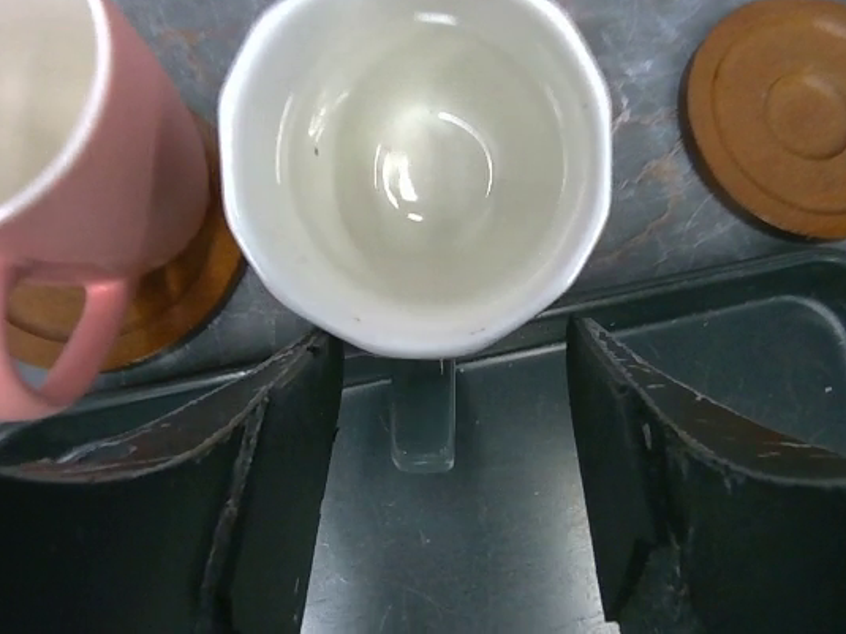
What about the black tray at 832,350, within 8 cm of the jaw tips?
No.
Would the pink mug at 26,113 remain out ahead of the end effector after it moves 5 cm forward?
Yes.
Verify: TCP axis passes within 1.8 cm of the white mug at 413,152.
No.
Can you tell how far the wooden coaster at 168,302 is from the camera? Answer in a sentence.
The wooden coaster at 168,302 sits about 22.4 cm away.
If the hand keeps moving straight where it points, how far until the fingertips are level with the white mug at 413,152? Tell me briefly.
3.7 cm.
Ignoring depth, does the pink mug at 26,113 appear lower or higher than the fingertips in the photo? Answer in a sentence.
The pink mug at 26,113 is higher in the photo.
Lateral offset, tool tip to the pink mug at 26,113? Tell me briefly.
Estimate: 14.4 cm to the left.
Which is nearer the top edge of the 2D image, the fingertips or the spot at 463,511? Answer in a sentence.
The fingertips are nearer the top of the 2D image than the spot at 463,511.
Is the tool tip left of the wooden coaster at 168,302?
No.
